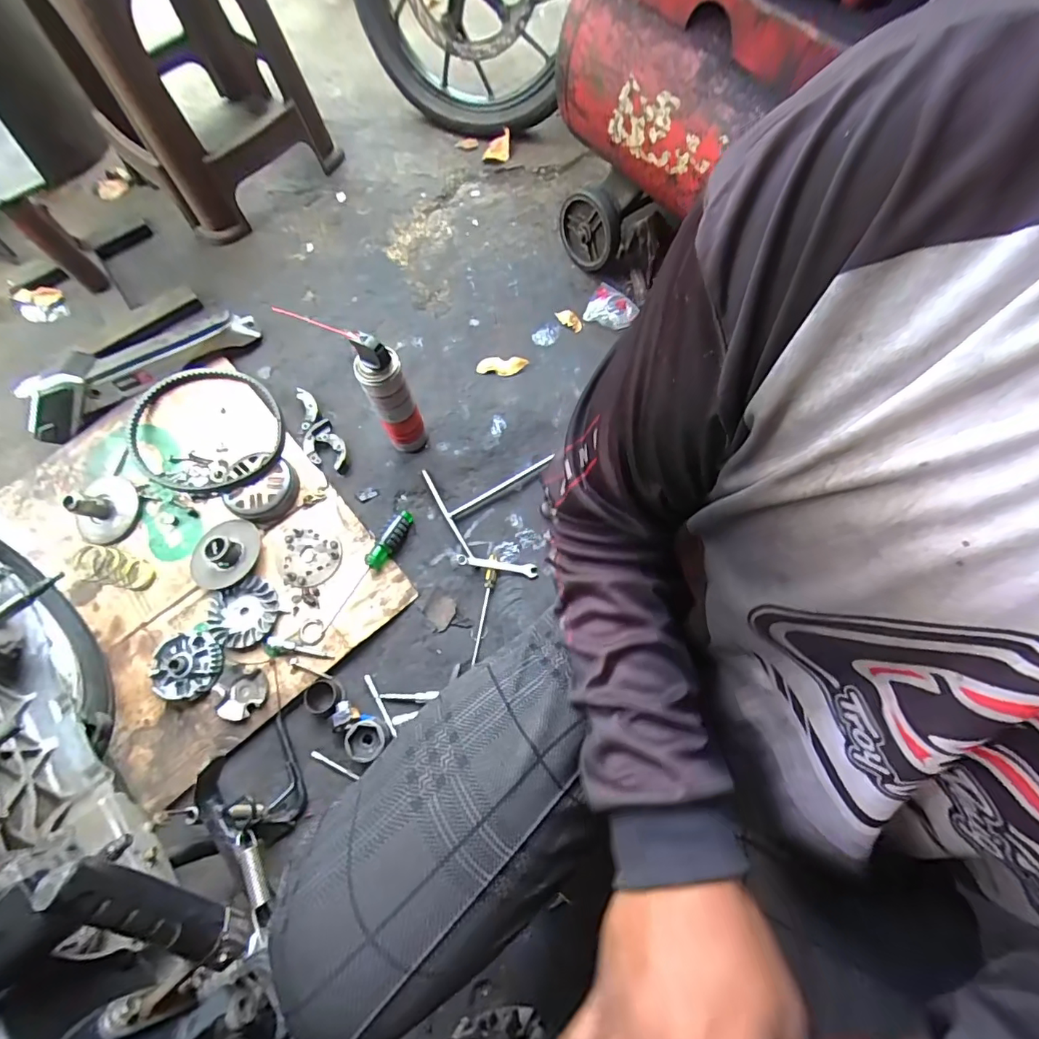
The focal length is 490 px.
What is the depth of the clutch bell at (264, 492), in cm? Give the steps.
Opposite edges: (233, 514), (296, 472)
Physical size ≈ 12.6 cm
Size in the image = √((296 − 233)² + (514 − 472)²) = 76 px
Distance from the camera = focal length × physical size ÷ size in the image = 490 × 12.6 ÷ 76 = 81.2 cm
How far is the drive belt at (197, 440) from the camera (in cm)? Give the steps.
Opposite edges: (127, 432), (286, 432)
Physical size ≈ 27.2 cm
Size in the image = 286 − 127 = 159 px
Distance from the camera = focal length × physical size ÷ size in the image = 490 × 27.2 ÷ 159 = 83.8 cm
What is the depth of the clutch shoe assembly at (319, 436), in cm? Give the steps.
Opposite edges: (295, 391), (348, 468)
Physical size ≈ 16.3 cm
Size in the image = √((348 − 295)² + (468 − 391)²) = 93 px
Distance from the camera = focal length × physical size ÷ size in the image = 490 × 16.3 ÷ 93 = 85.9 cm
